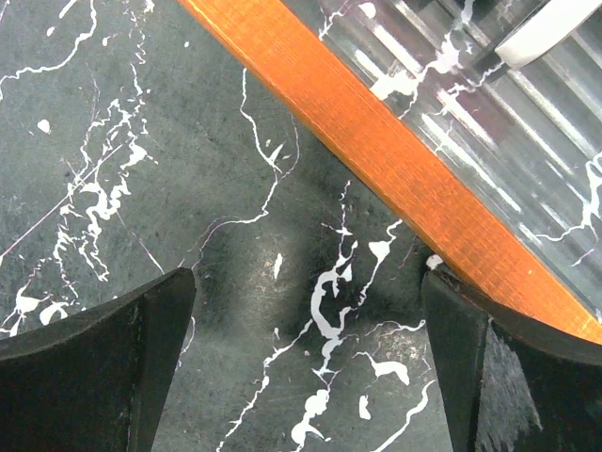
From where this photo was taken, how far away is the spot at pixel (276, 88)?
around 12.0cm
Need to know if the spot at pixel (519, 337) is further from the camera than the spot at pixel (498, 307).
no
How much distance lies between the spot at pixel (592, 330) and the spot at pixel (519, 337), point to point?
around 6.6cm
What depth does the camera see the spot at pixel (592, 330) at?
around 12.4cm
